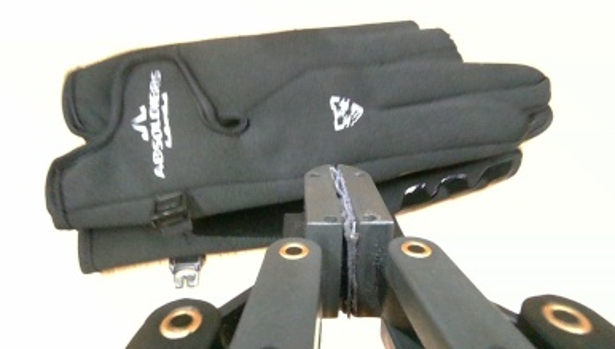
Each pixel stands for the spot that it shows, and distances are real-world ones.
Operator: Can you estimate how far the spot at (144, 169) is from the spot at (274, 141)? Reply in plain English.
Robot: I get 6.0 centimetres.
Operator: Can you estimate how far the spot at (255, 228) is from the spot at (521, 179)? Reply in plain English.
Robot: I get 13.0 centimetres.
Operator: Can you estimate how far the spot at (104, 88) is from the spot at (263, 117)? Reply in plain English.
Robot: I get 8.3 centimetres.
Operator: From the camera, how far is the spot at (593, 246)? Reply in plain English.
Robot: It's 15.1 centimetres away.
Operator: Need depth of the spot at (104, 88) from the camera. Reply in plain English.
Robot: Approximately 16.8 centimetres.
